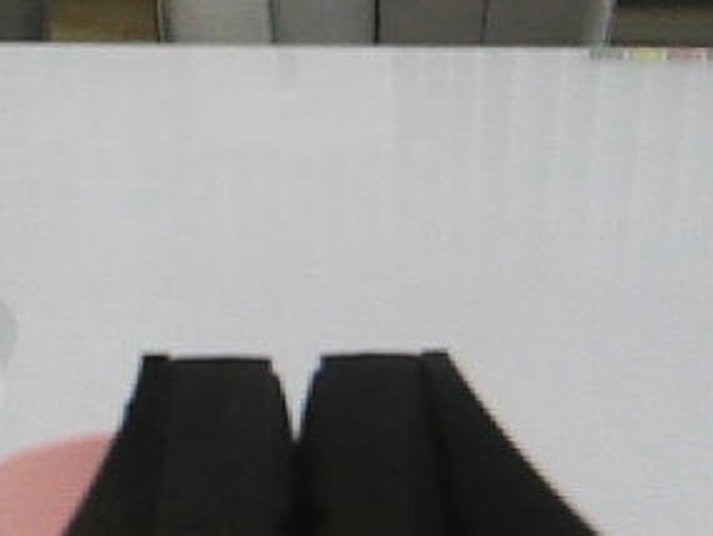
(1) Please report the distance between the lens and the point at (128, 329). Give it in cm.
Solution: roughly 55.0 cm
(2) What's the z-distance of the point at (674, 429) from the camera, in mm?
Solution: roughly 499 mm
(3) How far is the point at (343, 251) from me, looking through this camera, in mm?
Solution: roughly 627 mm
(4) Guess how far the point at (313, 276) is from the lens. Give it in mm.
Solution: roughly 604 mm
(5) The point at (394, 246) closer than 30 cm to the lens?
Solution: no
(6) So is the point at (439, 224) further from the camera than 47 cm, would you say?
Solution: yes
